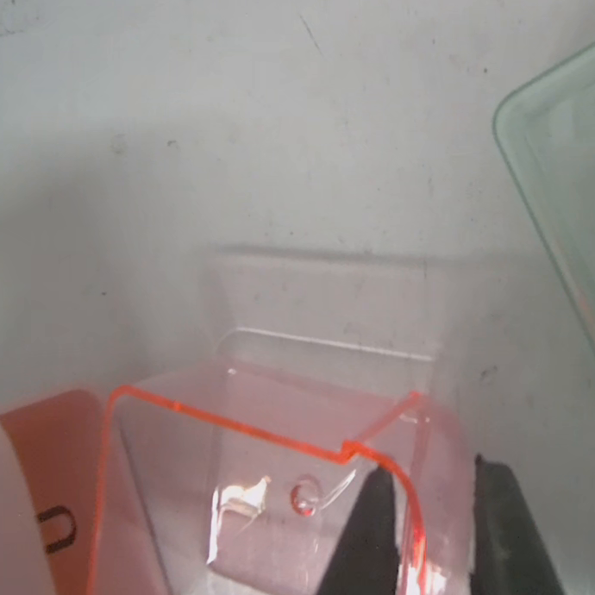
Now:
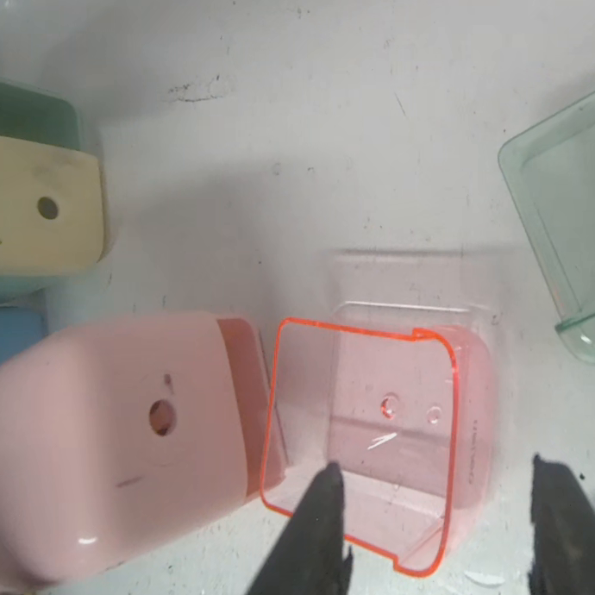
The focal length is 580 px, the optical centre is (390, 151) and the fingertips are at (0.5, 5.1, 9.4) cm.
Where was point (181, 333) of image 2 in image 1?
out of view
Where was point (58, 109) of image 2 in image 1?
out of view
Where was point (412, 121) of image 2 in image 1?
[332, 59]
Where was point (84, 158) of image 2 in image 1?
out of view
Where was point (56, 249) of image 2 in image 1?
out of view
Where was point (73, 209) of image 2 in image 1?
out of view
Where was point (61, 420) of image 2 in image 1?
out of view
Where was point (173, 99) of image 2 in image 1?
out of view
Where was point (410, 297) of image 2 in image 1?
[345, 338]
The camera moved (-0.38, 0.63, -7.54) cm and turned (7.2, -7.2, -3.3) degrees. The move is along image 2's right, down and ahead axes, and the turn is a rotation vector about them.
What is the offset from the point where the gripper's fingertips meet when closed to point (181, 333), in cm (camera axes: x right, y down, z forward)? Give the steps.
Match in image 1: out of view, so can't triangulate
Depth by eye ~ 16.3 cm
Right of the camera ~ -5.9 cm
Down from the camera ~ 4.8 cm
From the fingertips = (right, down, depth) - fingertips = (-5.9, 4.8, 16.3) - (0.5, 5.1, 9.4) = (-6.4, -0.3, 6.9) cm
Between the fingers? no
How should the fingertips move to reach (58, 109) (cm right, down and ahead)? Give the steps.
Match in image 1: out of view, so can't triangulate
Depth by eye ~ 25.6 cm
Right of the camera ~ -14.8 cm
Down from the camera ~ -1.7 cm
From the fingertips = (right, down, depth) - fingertips = (-14.8, -1.7, 25.6) - (0.5, 5.1, 9.4) = (-15.3, -6.8, 16.2) cm
Between the fingers? no
